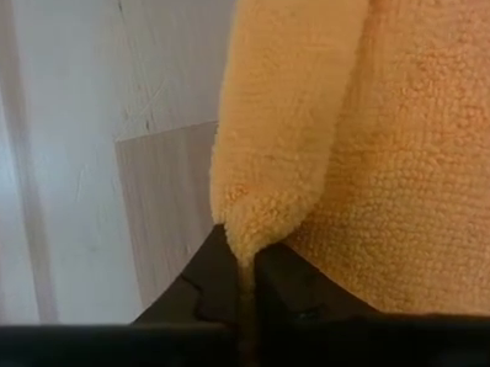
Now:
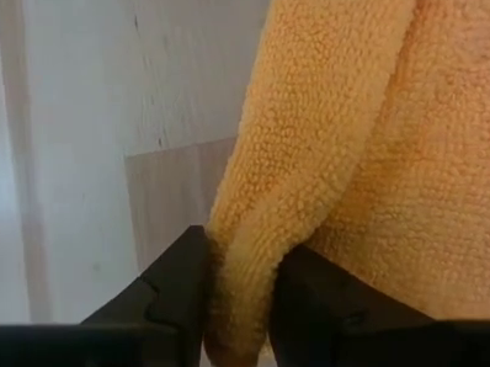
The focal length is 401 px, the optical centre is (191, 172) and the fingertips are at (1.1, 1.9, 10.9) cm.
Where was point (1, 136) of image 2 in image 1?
out of view
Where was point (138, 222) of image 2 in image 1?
[131, 207]
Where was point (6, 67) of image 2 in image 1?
[0, 55]
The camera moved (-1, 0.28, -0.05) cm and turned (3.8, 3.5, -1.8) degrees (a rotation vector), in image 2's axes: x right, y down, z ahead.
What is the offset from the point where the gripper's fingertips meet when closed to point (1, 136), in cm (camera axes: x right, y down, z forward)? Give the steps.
Same point in image 1: out of view, so can't triangulate
Depth ≈ 13.2 cm
Right of the camera = (x - centre x) · depth / focal length = (1 - 191) · 13.2 / 401 = -6.3 cm
Down from the camera = (y - centre y) · depth / focal length = (136 - 172) · 13.2 / 401 = -1.2 cm
From the fingertips = (right, down, depth) - fingertips = (-6.3, -1.2, 13.2) - (1.1, 1.9, 10.9) = (-7.4, -3.1, 2.3) cm
Is that point where the fingertips would close? no
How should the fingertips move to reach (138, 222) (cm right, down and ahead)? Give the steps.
Same point in image 1: (131, 207)
Lens distortion: small
Corrected for the turn = (131, 207) rotated by (-3.8, -3.5, 1.8) degrees = (104, 232)
Shift in x = 104 - 138 = -34 px
Pixels from centre = 104 - 191 = -87 px
Depth = (focal length · move right - pixels from centre · move ahead) / shift = (401 · (-1) - (-87) · (-0.05)) / (-34) = (-401 - 4.35) / (-34) = -405.35 / (-34) = 11.9 cm
Right of the camera = (x - centre x) · depth / focal length = (138 - 191) · 11.9 / 401 = -1.6 cm
Down from the camera = (y - centre y) · depth / focal length = (222 - 172) · 11.9 / 401 = 1.5 cm
From the fingertips = (right, down, depth) - fingertips = (-1.6, 1.5, 11.9) - (1.1, 1.9, 10.9) = (-2.7, -0.4, 1.0) cm
Is that point where the fingertips would close? maybe
